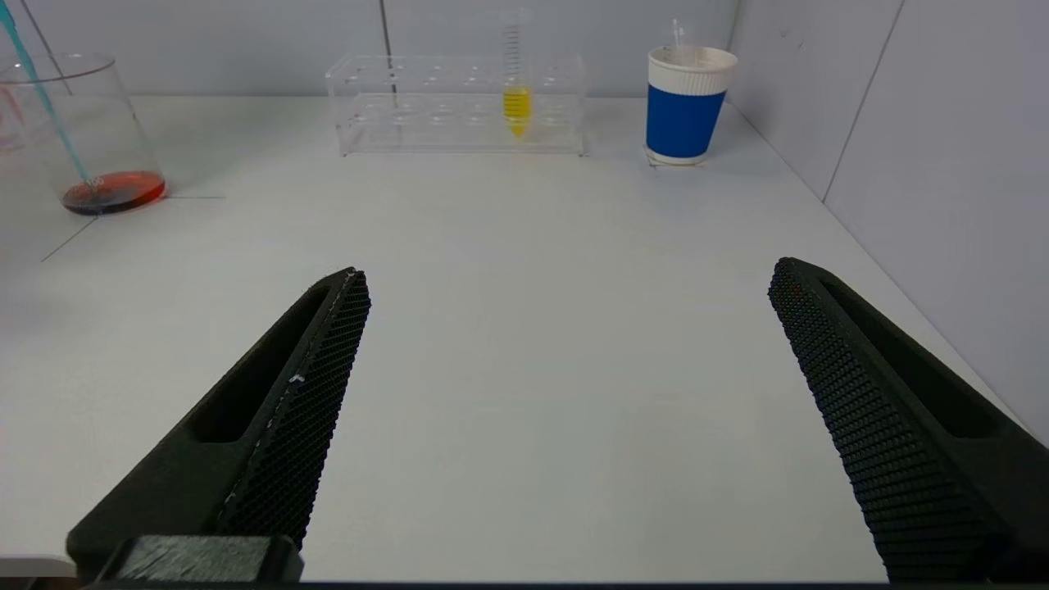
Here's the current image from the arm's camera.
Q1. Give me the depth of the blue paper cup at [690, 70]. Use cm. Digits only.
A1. 44.1

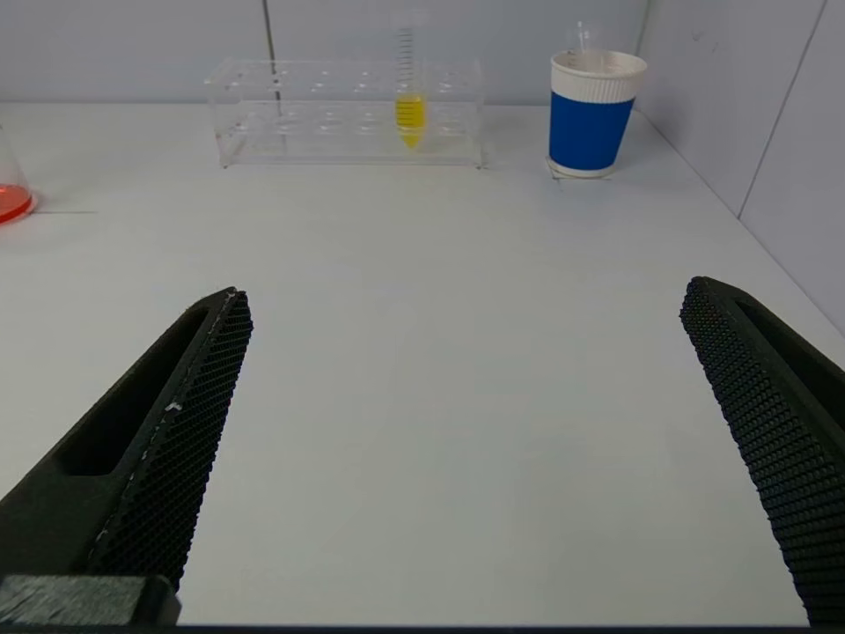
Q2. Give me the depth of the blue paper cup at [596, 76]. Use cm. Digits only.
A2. 44.1

